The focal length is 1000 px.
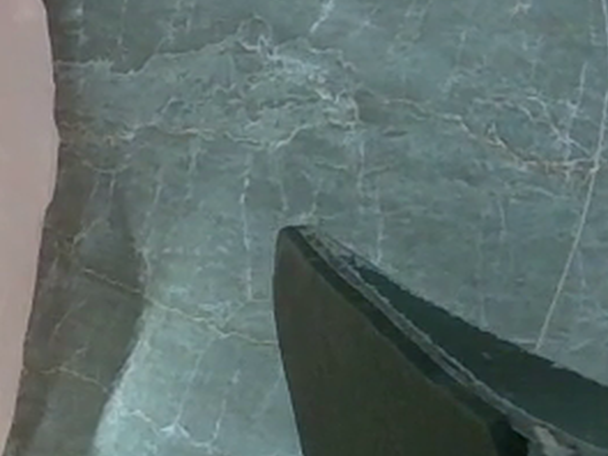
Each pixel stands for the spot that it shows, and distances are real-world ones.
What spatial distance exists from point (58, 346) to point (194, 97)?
0.281 ft

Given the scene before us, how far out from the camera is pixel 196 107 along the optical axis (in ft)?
0.987

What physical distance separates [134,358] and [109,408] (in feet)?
0.054

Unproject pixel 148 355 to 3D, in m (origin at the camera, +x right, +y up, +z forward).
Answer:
(-0.046, -0.037, 0.291)

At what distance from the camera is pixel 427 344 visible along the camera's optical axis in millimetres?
102

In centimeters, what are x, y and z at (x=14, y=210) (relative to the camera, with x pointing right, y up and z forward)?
(-7.8, 0.4, 26.2)

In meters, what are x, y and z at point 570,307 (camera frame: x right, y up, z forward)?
(0.065, -0.019, 0.279)

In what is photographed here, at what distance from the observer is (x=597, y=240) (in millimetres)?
280

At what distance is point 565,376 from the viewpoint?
0.097m

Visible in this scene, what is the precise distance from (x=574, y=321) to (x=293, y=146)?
8.5cm

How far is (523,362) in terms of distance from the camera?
0.101 metres

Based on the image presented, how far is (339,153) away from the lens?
0.961ft

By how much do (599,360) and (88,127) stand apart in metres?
0.154

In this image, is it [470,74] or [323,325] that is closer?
[323,325]

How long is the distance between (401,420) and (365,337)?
1.2 cm

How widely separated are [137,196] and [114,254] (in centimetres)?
1.9

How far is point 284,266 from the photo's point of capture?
15.2 cm

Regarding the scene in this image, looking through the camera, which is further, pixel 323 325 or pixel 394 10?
pixel 394 10

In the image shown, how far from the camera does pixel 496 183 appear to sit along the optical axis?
0.286m

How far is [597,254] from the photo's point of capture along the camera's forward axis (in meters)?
0.280
